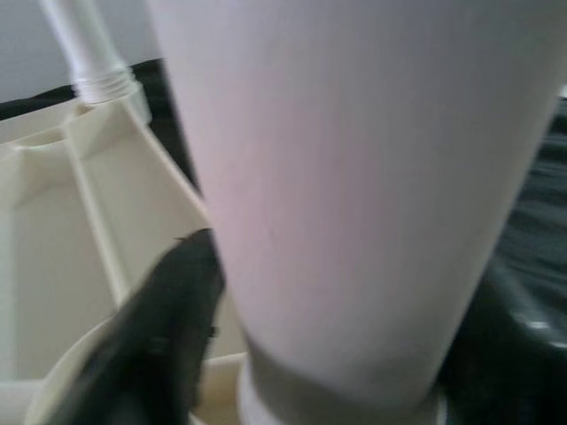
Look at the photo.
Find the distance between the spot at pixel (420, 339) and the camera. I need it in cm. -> 6 centimeters
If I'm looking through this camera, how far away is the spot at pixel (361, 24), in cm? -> 4 centimeters
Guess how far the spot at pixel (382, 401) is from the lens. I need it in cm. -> 6 centimeters
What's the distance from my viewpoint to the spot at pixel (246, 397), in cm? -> 8 centimeters
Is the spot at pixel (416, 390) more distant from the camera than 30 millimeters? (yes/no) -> yes
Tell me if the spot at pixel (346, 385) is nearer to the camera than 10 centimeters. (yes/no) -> yes
